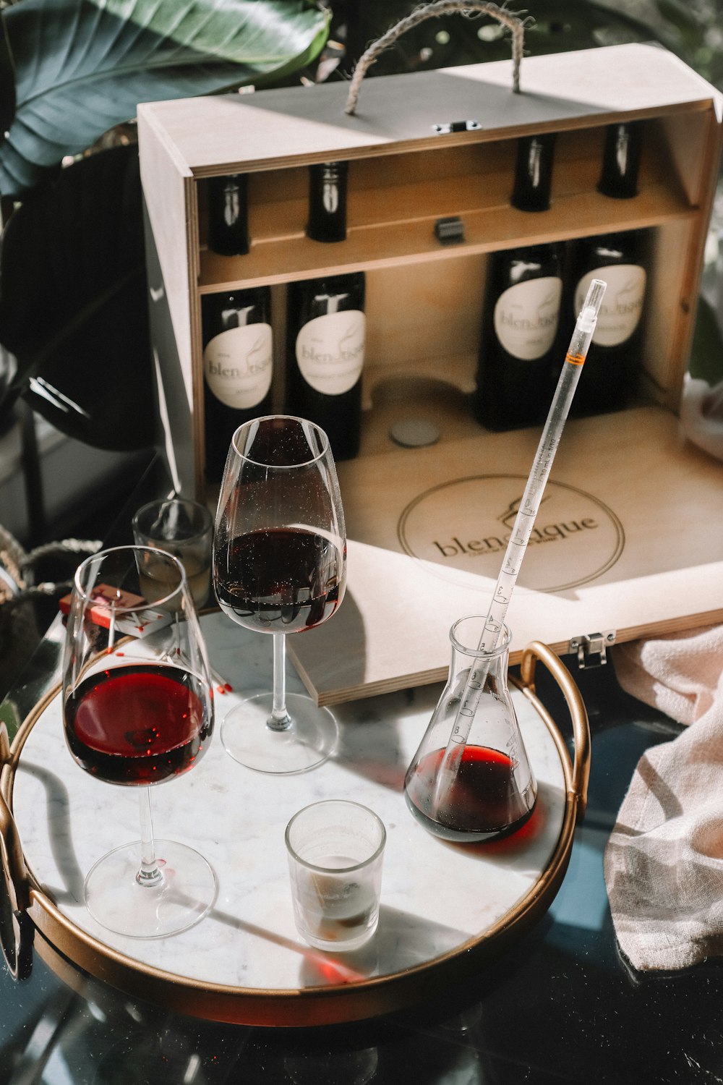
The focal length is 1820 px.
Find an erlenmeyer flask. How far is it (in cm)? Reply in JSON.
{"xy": [480, 761], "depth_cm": 111.2}
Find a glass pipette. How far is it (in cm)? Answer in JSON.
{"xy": [519, 539], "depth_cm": 108.4}
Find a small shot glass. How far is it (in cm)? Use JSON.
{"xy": [335, 874], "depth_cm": 100.5}
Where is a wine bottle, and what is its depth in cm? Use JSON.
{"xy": [520, 307], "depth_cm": 144.3}
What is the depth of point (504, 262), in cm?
144.8
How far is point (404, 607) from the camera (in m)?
1.289
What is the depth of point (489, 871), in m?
1.092
